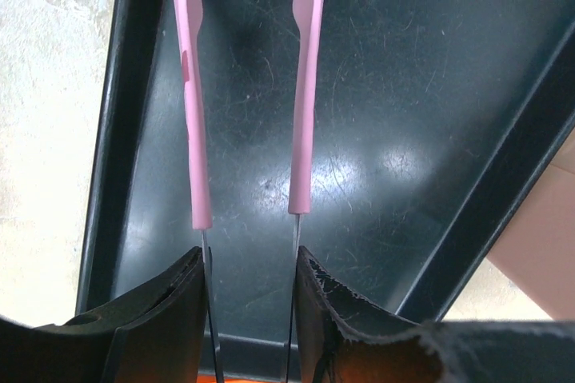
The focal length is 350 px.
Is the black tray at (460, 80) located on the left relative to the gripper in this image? no
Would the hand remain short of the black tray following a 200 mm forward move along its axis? no
